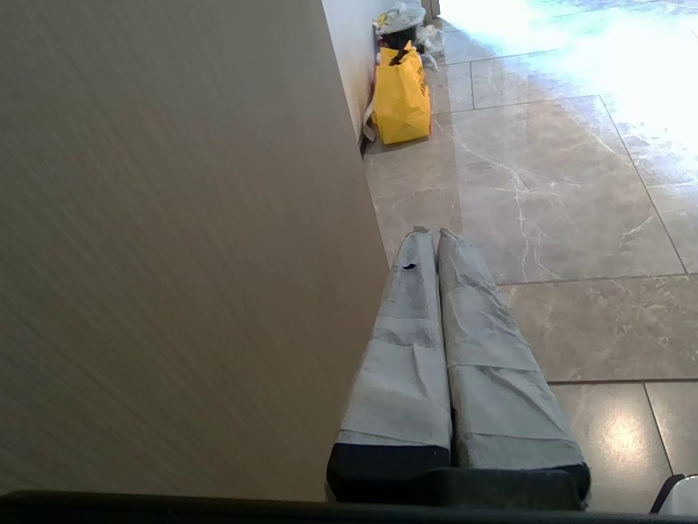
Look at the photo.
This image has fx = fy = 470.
Question: Is distance camera to the spot at (619, 449) smaller than 100 centimetres? Return a boolean.
Answer: true

Question: I'd like the distance from the camera to the spot at (511, 78). Use cm.
Answer: 171.8 centimetres

Question: distance from camera to the spot at (135, 257)? Use cm.
Answer: 20.9 centimetres

Question: what is distance of the spot at (348, 27) to the camera
Use cm.
Answer: 149.5 centimetres

Question: Say which is nearer to the lens: the spot at (460, 86) or the spot at (623, 317).
Answer: the spot at (623, 317)

